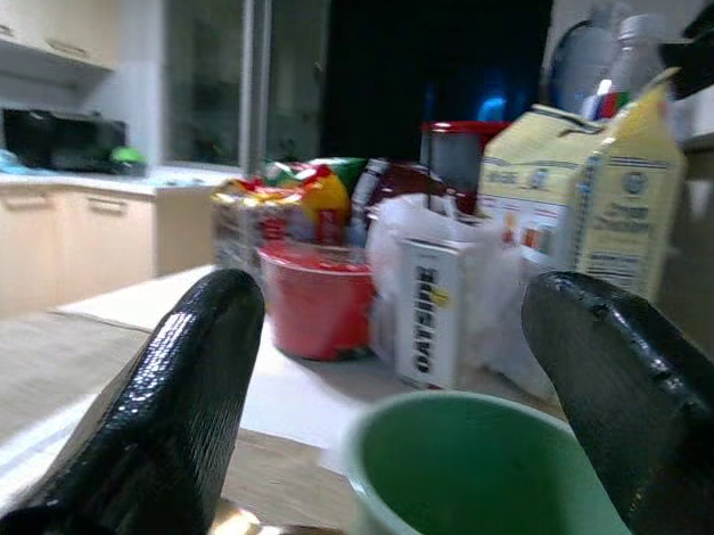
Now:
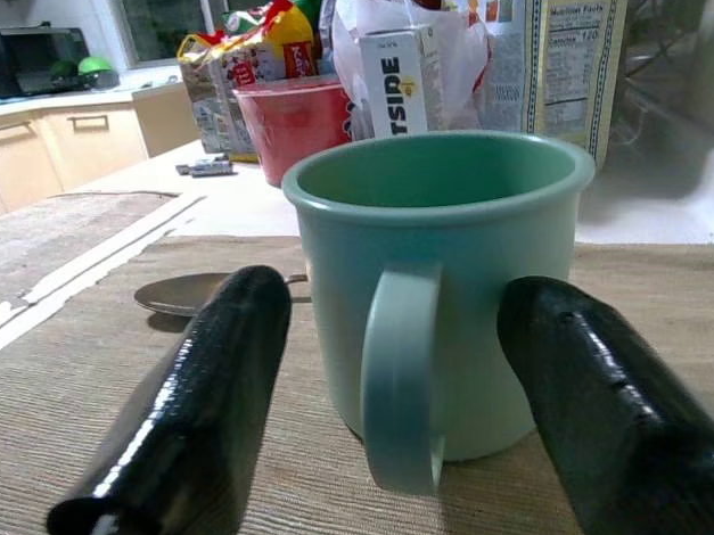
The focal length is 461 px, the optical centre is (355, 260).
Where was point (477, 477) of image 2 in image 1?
out of view
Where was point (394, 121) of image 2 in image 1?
[420, 324]
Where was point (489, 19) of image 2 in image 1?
[525, 243]
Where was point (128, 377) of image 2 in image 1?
out of view
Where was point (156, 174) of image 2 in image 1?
[160, 301]
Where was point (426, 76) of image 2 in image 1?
[461, 292]
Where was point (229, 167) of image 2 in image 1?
hidden
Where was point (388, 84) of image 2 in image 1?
[421, 290]
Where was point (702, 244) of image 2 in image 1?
out of view
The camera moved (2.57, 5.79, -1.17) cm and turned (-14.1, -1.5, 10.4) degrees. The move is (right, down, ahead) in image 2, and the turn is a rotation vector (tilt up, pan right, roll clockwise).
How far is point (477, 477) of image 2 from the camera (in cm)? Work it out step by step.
In image 1: out of view, so can't triangulate
Depth by eye ≈ 12.9 cm
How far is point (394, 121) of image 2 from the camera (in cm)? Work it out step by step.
In image 1: (420, 324)
Lens distortion: small
With the camera's turn undone = (420, 324) rotated by (14.1, 1.5, -10.4) degrees = (433, 197)
Shift in y = 197 - 121 = 76 px
Pixels from centre = 197 - 260 = -63 px
Depth = (focal length · move down - pixels from centre · move ahead) / shift = (461 · 5.79 - (-63) · (-1.17)) / 76 = (2669.19 - 73.71) / 76 = 2595.48 / 76 = 34.2 cm
